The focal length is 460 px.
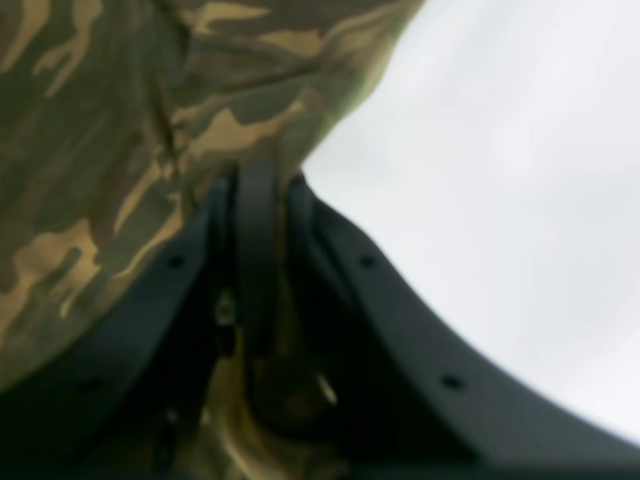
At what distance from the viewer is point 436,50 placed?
0.207 meters

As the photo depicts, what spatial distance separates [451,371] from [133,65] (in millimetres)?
183

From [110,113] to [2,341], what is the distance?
0.359ft

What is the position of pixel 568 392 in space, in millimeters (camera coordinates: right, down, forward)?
(114, 70, 228)

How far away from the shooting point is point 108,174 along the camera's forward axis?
191mm

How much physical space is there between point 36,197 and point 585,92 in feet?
0.808

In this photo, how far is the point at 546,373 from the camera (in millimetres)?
226

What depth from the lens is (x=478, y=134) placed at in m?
0.211

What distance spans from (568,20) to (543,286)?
0.388 feet

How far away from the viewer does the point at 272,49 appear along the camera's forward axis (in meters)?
0.179

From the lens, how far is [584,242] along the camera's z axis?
22.0cm

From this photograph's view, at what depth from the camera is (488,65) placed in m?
0.209

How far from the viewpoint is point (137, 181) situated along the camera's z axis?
0.614ft

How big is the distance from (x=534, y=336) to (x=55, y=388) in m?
0.214

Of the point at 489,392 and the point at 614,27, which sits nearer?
the point at 489,392

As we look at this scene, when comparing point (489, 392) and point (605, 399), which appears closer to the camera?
point (489, 392)

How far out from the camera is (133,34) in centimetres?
18.8

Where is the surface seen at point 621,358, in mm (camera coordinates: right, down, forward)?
(137, 54, 228)

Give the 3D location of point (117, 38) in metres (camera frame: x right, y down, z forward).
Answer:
(-0.088, -0.088, 0.189)

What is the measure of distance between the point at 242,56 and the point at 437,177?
0.100 m
